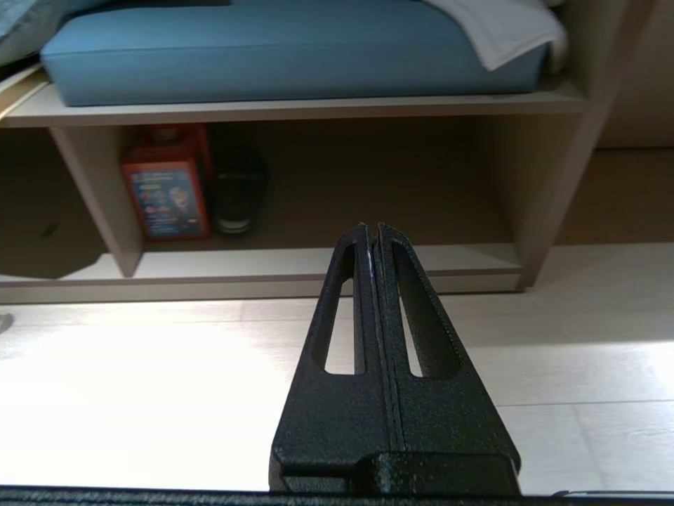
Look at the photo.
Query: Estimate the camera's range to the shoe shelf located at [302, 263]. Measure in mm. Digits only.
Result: 925
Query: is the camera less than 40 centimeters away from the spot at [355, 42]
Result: no
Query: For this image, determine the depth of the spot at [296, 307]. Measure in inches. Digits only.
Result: 37.0
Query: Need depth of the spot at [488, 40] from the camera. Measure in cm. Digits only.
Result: 62.1
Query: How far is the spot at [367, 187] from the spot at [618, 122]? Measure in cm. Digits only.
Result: 75.2
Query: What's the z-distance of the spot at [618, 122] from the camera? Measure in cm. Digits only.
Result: 126.2
